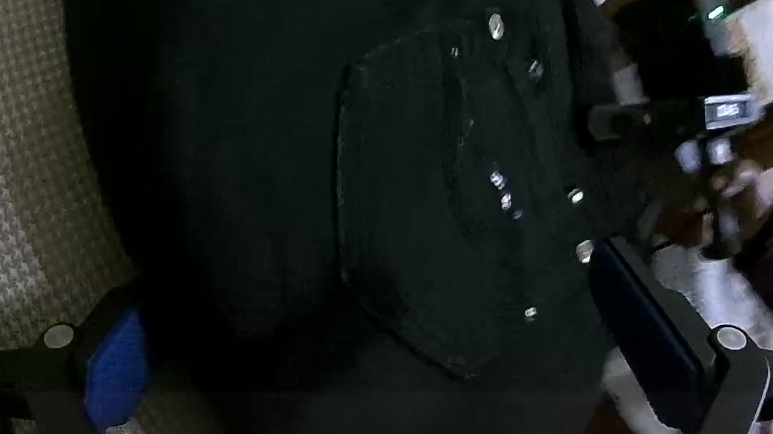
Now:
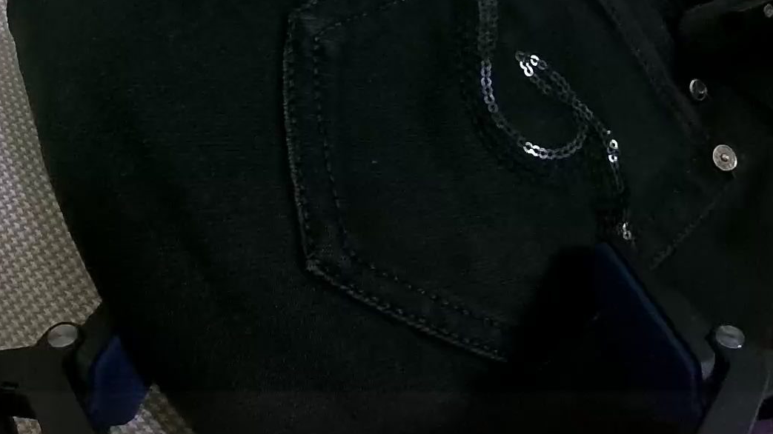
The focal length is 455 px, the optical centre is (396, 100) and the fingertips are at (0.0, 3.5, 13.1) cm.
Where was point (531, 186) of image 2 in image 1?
[469, 244]
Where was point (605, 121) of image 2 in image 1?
[516, 209]
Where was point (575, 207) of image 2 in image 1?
[490, 267]
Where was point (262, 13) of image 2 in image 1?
[329, 49]
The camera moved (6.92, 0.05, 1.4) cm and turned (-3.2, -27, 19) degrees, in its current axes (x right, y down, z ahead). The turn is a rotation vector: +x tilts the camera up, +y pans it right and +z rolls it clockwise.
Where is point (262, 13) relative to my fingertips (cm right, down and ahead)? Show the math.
Same point in image 1: (329, 49)
Lens distortion: small
Corrected for the turn = (329, 49) rotated by (3.2, 27, -19) degrees = (527, 10)
Disparity in x = 527 - 262 = 265 px
Pixels from centre = 527 - 396 = 131 px
Depth = (focal length * move right - pixels from centre * move ahead) / disparity = (455 * 6.92 - 131 * 1.4) / 265 = (3148.6 - 183.4) / 265 = 2965.2 / 265 = 11.2 cm
Right of the camera ~ -3.5 cm
Down from the camera ~ -2.2 cm
From the fingertips = (right, down, depth) - fingertips = (-3.5, -2.2, 11.2) - (0.0, 3.5, 13.1) = (-3.5, -5.7, -1.9) cm
Is that point where the fingertips would close? no
